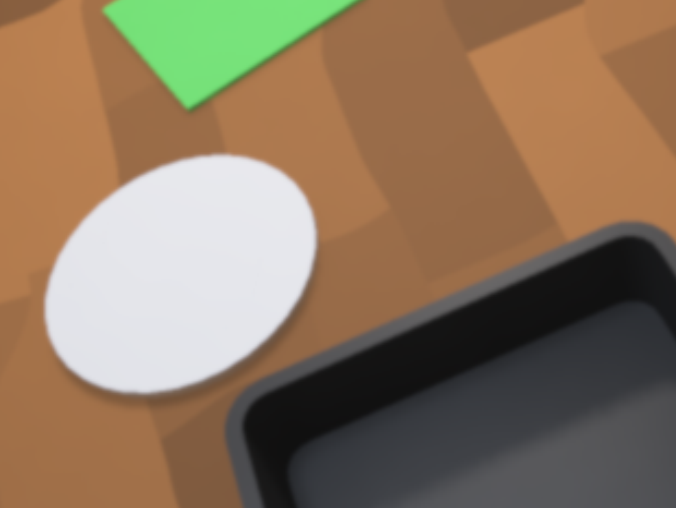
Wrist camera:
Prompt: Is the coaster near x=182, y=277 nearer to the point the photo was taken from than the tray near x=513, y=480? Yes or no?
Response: no

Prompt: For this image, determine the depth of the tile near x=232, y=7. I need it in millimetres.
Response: 385 millimetres

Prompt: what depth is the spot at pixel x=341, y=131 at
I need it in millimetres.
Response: 326 millimetres

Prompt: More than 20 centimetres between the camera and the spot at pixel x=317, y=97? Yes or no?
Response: yes

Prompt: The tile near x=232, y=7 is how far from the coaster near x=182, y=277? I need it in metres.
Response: 0.137 metres

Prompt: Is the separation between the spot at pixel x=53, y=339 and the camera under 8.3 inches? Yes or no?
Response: no

